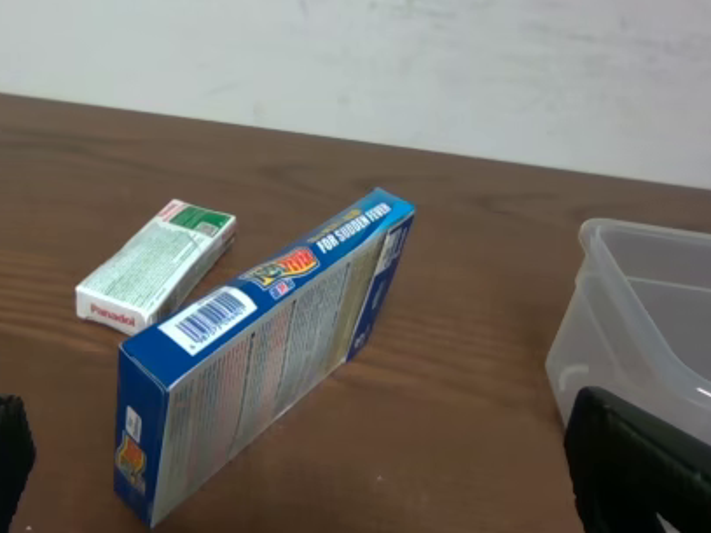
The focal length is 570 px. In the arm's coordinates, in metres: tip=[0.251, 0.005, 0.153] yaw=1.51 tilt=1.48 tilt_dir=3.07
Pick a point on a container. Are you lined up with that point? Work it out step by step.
Container: pixel (697, 331)
Where the gripper would land if lowered straight down: below the picture
Error right in the picture ≈ 0.267 m
Error up in the picture ≈ 0.190 m
Picture right, in the arm's axes = (cos(yaw), sin(yaw)) = (cos(1.51), sin(1.51)) = (0.061, 0.998)
Picture up, in the arm's axes = (-sin(yaw), cos(yaw)) = (-0.998, 0.061)
Move = error right * picture right + error up * picture up = 0.267 * (0.061, 0.998) + 0.190 * (-0.998, 0.061) = (-0.173, 0.278) m
Goal = tip + move = (0.251, 0.005) + (-0.173, 0.278) = (0.078, 0.283) m
Distance to move = sqrt((-0.173)^2 + 0.278^2) = 0.327 m
Lined up (within 0.02 m)? 0.327 >= 0.02, so no
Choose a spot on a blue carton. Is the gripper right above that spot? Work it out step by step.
Blue carton: pixel (217, 369)
Where the gripper would land if lowered straight down: below the picture
Error right in the picture ≈ -0.013 m
Error up in the picture ≈ 0.085 m
Picture right, in the arm's axes = (cos(yaw), sin(yaw)) = (cos(1.51), sin(1.51)) = (0.061, 0.998)
Picture up, in the arm's axes = (-sin(yaw), cos(yaw)) = (-0.998, 0.061)
Move = error right * picture right + error up * picture up = -0.013 * (0.061, 0.998) + 0.085 * (-0.998, 0.061) = (-0.086, -0.008) m
Goal = tip + move = (0.251, 0.005) + (-0.086, -0.008) = (0.165, -0.003) m
Distance to move = sqrt((-0.086)^2 + (-0.008)^2) = 0.086 m
Lined up (within 0.02 m)? 0.086 >= 0.02, so no
